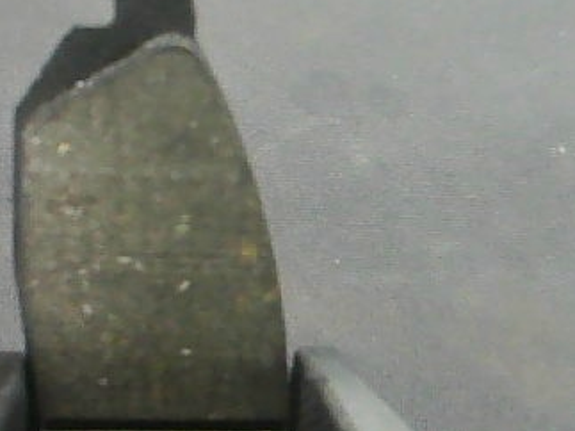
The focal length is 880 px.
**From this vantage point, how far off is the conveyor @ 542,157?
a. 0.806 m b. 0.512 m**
b. 0.512 m

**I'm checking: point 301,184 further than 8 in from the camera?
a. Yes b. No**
a. Yes

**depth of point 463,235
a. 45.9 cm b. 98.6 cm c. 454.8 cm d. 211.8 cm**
a. 45.9 cm

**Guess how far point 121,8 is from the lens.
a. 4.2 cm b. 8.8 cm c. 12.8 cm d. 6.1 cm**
c. 12.8 cm

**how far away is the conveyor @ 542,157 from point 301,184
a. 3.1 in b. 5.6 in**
b. 5.6 in

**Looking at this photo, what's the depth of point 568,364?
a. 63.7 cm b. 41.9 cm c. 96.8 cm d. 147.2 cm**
b. 41.9 cm

